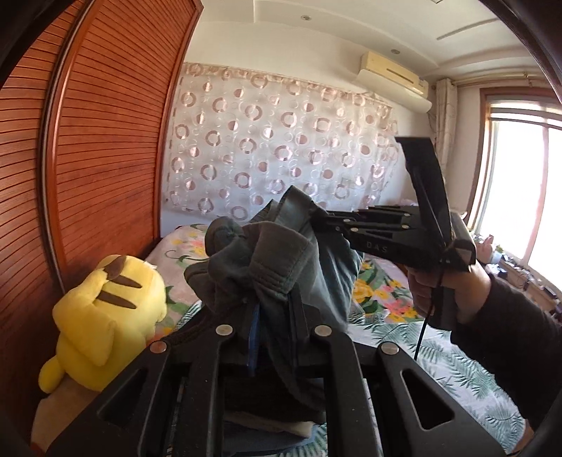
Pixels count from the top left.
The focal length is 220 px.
[request] Ranking the spot at pixel 402,200 and the spot at pixel 457,210 by distance from the camera, which comes out farther?
[reply] The spot at pixel 402,200
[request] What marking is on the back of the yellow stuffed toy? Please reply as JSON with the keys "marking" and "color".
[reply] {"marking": "stripes", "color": "brown"}
[request] Next: depth of the yellow plush toy located at 105,316 minus depth of the spot located at 267,260. Answer in m.
[reply] Around 0.19 m
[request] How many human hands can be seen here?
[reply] One
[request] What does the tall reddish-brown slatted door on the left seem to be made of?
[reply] Wood
[request] Find the distance between the circle-patterned curtain located at 281,158 and the spot at pixel 207,159. Answer in m.
[reply] Around 0.64 m
[request] Camera-to-circle-patterned curtain located at 281,158 range (m)?
[reply] Around 1.80 m
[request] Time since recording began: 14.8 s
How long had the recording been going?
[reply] 14.8 s
